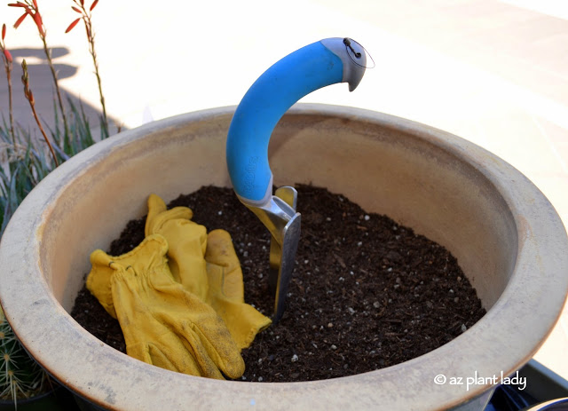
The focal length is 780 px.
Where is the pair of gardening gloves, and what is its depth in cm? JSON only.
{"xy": [179, 296], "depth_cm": 69.3}
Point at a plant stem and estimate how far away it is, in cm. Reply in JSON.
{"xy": [96, 65], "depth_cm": 81.0}
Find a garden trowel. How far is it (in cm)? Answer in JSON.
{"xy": [258, 136], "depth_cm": 62.9}
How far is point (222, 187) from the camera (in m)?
0.856
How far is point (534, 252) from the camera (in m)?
0.592
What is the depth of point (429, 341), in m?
0.676
